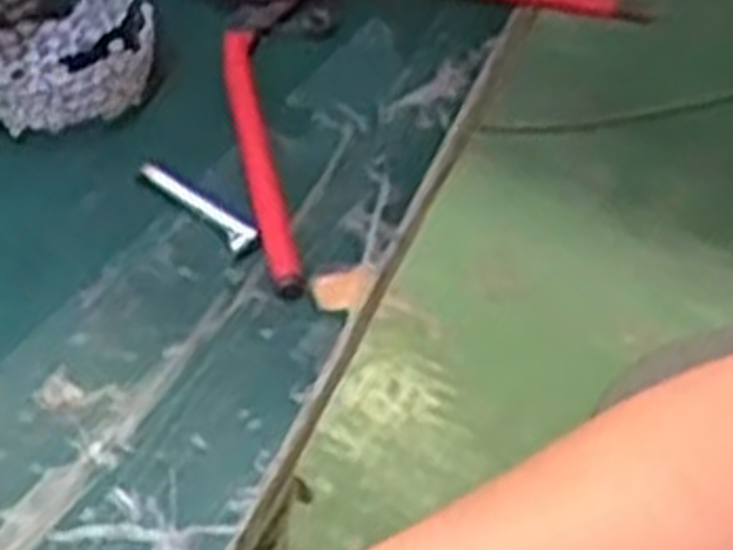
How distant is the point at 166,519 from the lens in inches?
14.44

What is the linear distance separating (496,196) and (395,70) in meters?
0.89

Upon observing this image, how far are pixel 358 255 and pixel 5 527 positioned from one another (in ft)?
0.41

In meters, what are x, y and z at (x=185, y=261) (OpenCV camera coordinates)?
(-0.051, -0.004, 0.420)

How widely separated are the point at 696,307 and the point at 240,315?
3.209ft

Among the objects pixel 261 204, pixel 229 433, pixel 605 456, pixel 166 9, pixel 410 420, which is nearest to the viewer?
pixel 605 456

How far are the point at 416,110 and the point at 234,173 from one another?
6.4cm

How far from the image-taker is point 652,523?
0.978ft

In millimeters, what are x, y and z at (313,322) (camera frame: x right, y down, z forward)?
(-14, 13, 409)

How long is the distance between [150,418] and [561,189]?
40.06 inches

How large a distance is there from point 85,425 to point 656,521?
0.15 metres

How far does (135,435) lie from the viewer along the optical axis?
1.251ft

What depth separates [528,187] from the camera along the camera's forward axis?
1.37 meters

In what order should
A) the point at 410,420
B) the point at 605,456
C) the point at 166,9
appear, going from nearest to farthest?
1. the point at 605,456
2. the point at 166,9
3. the point at 410,420

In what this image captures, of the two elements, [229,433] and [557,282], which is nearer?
[229,433]

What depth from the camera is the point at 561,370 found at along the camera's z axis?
4.200ft

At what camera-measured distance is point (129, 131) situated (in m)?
0.45

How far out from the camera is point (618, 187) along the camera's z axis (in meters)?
1.48

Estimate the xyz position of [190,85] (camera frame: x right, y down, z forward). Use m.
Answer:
(-0.054, -0.058, 0.455)

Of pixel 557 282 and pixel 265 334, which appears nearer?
pixel 265 334

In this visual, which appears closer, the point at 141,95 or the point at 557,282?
the point at 141,95

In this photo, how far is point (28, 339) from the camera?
398mm

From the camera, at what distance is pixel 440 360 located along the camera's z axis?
1277 mm
